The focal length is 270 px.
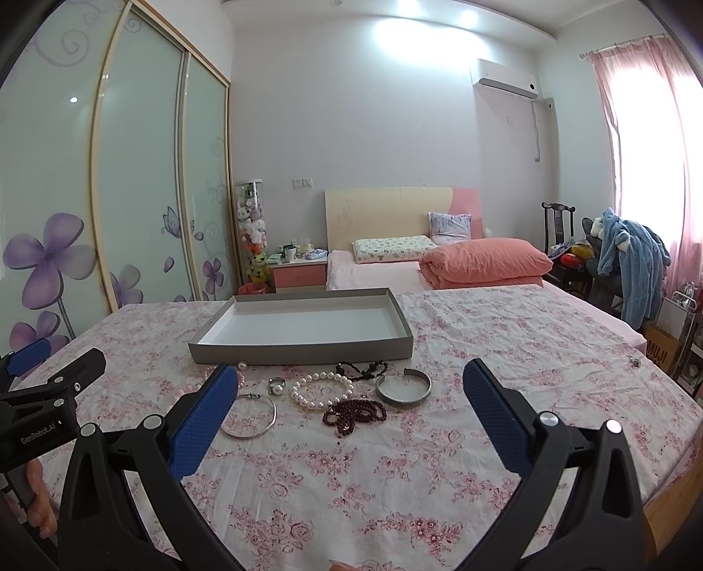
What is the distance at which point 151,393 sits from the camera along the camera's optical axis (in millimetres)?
276

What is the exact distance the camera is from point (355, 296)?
54.7cm

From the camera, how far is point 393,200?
2.348m

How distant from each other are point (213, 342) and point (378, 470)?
0.347 meters

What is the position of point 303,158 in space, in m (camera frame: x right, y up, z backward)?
(-0.434, 1.157, -2.260)

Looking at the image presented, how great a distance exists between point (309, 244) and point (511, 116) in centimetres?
262.3

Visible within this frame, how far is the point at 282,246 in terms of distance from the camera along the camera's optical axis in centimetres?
247.8

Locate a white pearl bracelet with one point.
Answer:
(323,391)

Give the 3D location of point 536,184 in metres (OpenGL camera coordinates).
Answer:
(2.113, 1.147, -2.408)

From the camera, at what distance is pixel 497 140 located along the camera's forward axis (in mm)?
2258

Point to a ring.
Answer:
[276,387]

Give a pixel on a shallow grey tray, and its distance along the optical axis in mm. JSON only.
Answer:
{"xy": [303, 352], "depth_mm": 348}

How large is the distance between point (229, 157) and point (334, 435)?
8.645 ft

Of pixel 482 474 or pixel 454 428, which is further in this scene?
pixel 454 428

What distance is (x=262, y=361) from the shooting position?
1.157 ft

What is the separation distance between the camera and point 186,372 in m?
0.333

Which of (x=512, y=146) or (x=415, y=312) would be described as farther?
(x=512, y=146)

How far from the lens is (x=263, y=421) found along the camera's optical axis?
25.4cm

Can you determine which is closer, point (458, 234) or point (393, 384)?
point (393, 384)

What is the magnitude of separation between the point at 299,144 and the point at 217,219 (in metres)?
1.003

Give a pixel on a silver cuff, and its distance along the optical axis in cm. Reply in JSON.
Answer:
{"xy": [403, 389], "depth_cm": 30.0}

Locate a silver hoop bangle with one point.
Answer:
(249, 415)
